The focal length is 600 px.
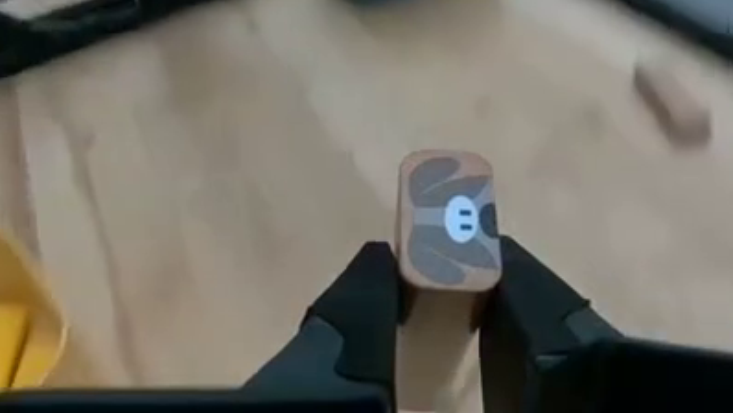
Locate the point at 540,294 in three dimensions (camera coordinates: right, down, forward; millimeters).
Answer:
(26, 13, 89)

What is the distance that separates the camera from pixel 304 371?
71 millimetres

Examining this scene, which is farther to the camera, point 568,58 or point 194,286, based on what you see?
point 568,58

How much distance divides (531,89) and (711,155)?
0.140 m

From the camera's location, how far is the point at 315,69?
53.9cm

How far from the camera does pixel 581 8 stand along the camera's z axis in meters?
0.556

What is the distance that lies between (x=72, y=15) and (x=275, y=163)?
13.40 inches

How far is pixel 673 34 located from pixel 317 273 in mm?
375

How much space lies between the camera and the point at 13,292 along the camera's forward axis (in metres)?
0.376

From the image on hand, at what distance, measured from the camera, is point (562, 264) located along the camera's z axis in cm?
37.8

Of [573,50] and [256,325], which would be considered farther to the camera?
[573,50]

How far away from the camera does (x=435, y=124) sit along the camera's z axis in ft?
1.550

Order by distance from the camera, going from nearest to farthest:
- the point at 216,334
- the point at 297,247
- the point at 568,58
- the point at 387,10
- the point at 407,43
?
the point at 216,334 < the point at 297,247 < the point at 568,58 < the point at 407,43 < the point at 387,10

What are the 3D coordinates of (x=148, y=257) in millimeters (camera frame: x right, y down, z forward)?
(-153, 35, 417)

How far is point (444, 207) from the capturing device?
98mm

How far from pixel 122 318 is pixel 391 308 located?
34.6 centimetres

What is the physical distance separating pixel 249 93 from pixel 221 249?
17.4 centimetres

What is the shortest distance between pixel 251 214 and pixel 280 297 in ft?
0.254

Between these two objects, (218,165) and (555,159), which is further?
(218,165)

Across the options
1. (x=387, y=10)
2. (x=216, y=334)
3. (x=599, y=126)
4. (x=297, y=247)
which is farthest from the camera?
(x=387, y=10)

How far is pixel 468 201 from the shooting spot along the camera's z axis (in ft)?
0.325

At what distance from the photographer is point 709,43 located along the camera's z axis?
1.586 ft

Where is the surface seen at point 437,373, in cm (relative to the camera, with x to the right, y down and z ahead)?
(1.3, 3.2, 11.7)
